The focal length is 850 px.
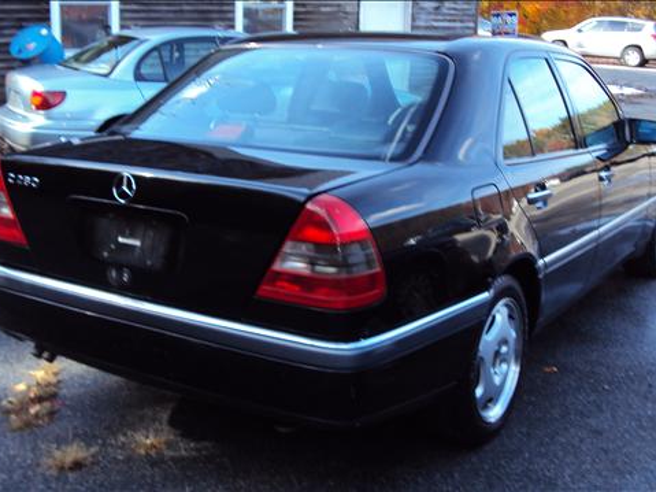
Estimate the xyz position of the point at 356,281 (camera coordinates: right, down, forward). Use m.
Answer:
(0.09, 0.11, 2.62)

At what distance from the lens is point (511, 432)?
11.6ft

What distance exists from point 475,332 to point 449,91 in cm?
96

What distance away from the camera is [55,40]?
11885mm

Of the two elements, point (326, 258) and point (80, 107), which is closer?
point (326, 258)

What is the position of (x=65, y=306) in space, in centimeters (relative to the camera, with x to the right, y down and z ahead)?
(-94, 22, 310)

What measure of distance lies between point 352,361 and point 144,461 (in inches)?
45.0

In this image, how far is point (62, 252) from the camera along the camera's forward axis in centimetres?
315

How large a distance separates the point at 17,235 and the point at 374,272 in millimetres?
1485

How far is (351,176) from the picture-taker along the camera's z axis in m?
2.86

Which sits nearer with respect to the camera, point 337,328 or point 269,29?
point 337,328

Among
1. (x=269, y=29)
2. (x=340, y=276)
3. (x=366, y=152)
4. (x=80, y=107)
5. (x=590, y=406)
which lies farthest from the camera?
(x=269, y=29)

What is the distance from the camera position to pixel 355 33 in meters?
3.94

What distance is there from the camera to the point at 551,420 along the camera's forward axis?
3.65 meters

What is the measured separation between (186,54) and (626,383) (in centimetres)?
624

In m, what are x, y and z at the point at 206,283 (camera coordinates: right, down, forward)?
(-0.40, 0.12, 2.81)

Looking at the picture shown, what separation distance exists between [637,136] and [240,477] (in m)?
2.93

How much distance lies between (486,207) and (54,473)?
1.90 meters

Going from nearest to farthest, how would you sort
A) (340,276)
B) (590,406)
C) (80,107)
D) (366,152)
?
(340,276) < (366,152) < (590,406) < (80,107)

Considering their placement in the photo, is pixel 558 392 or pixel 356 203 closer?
pixel 356 203

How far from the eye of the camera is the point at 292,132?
11.2 feet

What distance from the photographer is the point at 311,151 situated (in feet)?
10.5

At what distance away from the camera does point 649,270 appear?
563 centimetres
